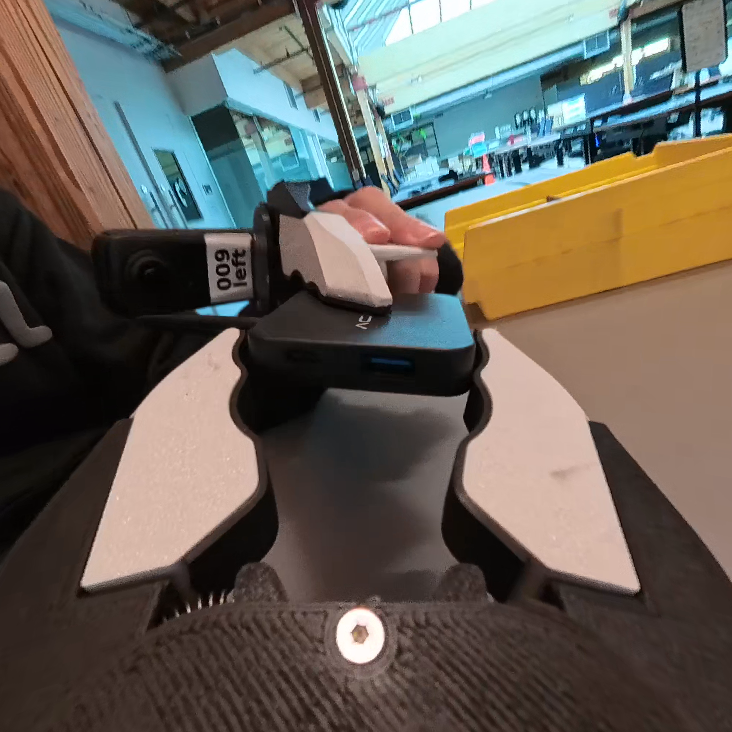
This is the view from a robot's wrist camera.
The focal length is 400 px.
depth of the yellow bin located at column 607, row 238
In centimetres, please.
37.8 cm
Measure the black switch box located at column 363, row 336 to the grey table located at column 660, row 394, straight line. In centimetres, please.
22.5 cm
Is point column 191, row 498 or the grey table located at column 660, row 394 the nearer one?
point column 191, row 498
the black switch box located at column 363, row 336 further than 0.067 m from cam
yes
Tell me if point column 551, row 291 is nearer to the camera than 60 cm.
yes
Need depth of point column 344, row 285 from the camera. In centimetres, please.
12.8 cm
